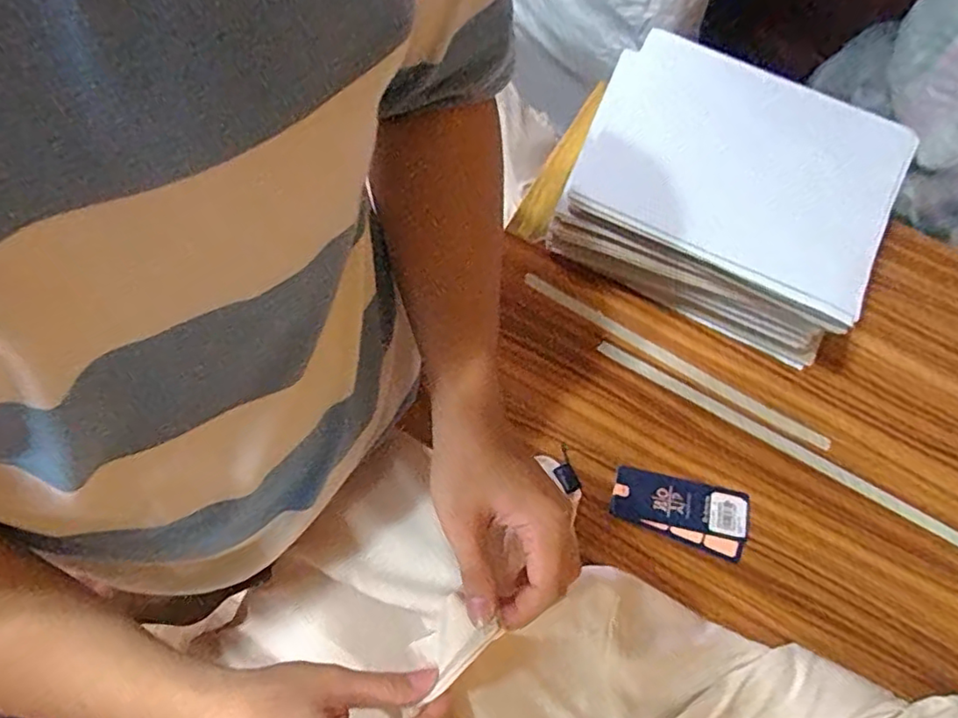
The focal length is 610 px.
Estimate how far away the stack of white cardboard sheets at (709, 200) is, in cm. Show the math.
Edges: (583, 139), (875, 258)
Actual size ≈ 29.5 cm
Size in pixels = √((875 − 583)² + (258 − 139)²) = 315 px
Distance from the camera = focal length × actual size ÷ size in pixels = 610 × 29.5 ÷ 315 = 57.1 cm
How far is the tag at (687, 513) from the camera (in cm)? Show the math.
Edges: (613, 489), (749, 532)
Actual size ≈ 12.4 cm
Size in pixels = √((749 − 613)² + (532 − 489)²) = 143 px
Distance from the camera = focal length × actual size ÷ size in pixels = 610 × 12.4 ÷ 143 = 52.9 cm
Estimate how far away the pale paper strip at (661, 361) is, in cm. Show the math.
Edges: (525, 282), (828, 450)
Actual size ≈ 32.7 cm
Size in pixels = √((828 − 525)² + (450 − 282)²) = 346 px
Distance from the camera = focal length × actual size ÷ size in pixels = 610 × 32.7 ÷ 346 = 57.7 cm
